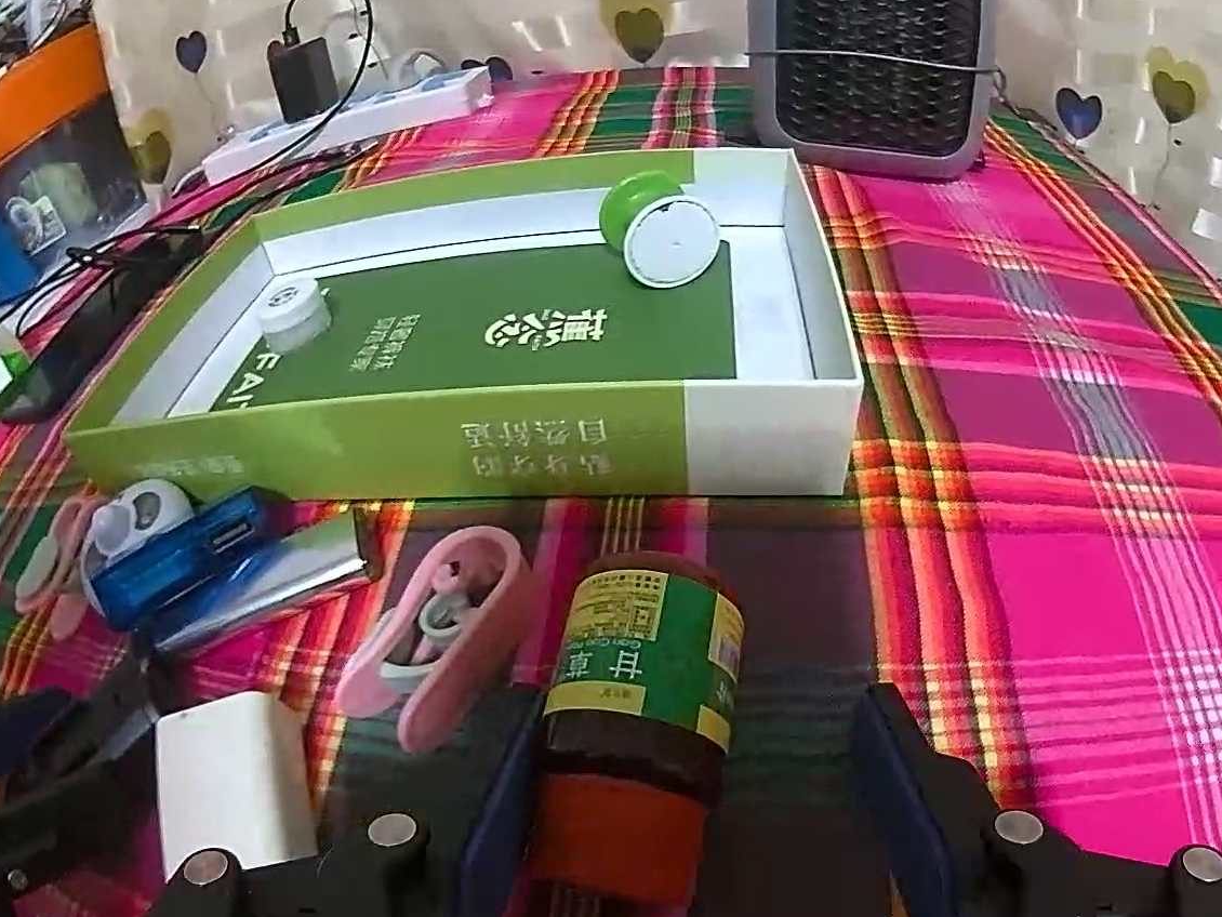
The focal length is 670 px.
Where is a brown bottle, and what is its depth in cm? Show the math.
Location: (646, 676)
Opposite edges: (547, 706), (729, 741)
Apparent size = √((729 − 547)² + (741 − 706)²) = 185 px
True size ≈ 2.9 cm
Depth = focal length × true size / apparent size = 670 × 2.9 / 185 = 10.5 cm
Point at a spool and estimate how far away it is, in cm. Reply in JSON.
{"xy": [663, 231], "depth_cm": 20.0}
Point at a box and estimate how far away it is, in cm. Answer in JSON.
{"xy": [771, 427], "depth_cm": 14.1}
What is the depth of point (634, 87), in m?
0.415
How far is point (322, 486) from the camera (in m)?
0.157
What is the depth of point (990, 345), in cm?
19.8
